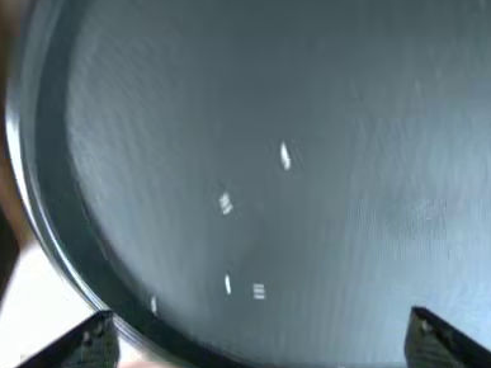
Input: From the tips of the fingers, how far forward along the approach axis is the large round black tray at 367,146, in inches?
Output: Estimated 3.9 inches.
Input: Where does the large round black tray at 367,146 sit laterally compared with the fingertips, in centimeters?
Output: Should be 4.5 centimeters right.
